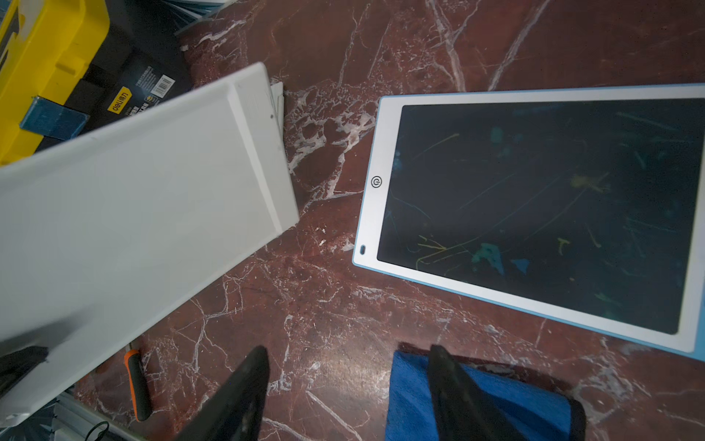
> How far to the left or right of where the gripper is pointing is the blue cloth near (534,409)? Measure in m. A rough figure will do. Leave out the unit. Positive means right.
0.15
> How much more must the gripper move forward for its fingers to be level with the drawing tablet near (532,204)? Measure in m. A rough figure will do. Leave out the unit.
0.14
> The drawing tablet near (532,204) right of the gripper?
Yes.
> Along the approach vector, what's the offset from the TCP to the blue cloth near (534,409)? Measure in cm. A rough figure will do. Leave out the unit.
5
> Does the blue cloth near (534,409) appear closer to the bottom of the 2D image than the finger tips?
Yes.
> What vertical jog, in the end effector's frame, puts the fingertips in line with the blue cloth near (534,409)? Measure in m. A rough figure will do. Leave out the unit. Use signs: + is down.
0.13
